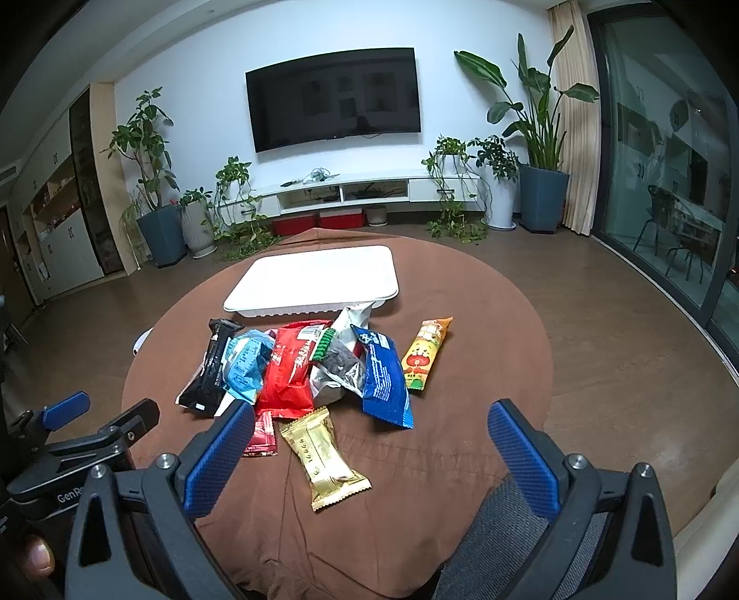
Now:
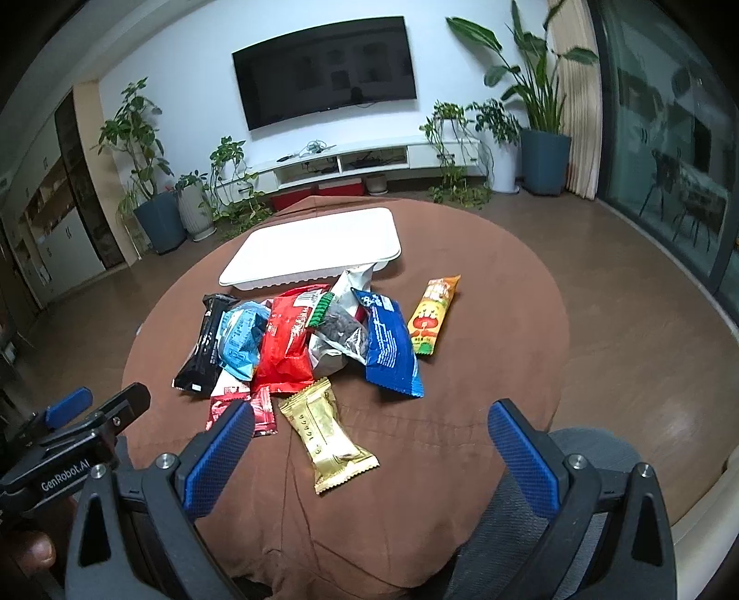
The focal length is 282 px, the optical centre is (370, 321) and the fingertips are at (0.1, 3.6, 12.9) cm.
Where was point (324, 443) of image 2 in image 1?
[322, 466]
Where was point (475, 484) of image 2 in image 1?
[459, 507]
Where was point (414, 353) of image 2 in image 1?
[406, 388]
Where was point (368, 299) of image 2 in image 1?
[366, 336]
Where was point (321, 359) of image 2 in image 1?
[321, 390]
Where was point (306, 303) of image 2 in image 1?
[309, 337]
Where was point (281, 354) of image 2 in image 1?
[285, 382]
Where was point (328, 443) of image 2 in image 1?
[326, 466]
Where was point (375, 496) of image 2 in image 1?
[368, 515]
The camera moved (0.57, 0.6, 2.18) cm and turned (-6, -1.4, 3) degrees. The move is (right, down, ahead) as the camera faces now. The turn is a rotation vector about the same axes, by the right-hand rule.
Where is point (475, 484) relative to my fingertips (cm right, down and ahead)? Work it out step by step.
In image 1: (459, 507)
Lens distortion: too large to triangulate
Depth ≈ 14.9 cm
Right of the camera ≈ 6.7 cm
Down from the camera ≈ 10.4 cm
From the fingertips = (right, down, depth) − fingertips = (6.7, 10.4, 14.9) − (0.1, 3.6, 12.9) = (6.6, 6.8, 2.0) cm
Between the fingers? no
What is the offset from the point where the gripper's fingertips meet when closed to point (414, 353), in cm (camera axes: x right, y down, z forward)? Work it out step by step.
In image 1: (406, 388)
Lens distortion: small
Corrected for the turn = (406, 388) rotated by (6, 1.4, -3) degrees = (415, 356)
Shift in y = 356 − 353 = 3 px, too small to triangulate
Depth ≈ 21.0 cm
Right of the camera = (x − centre x) × depth / focal length = (414 − 370) × 21.0 / 282 = 3.3 cm
Down from the camera = (y − centre y) × depth / focal length = (353 − 321) × 21.0 / 282 = 2.4 cm
From the fingertips = (right, down, depth) − fingertips = (3.3, 2.4, 21.0) − (0.1, 3.6, 12.9) = (3.2, -1.2, 8.1) cm
Between the fingers? no
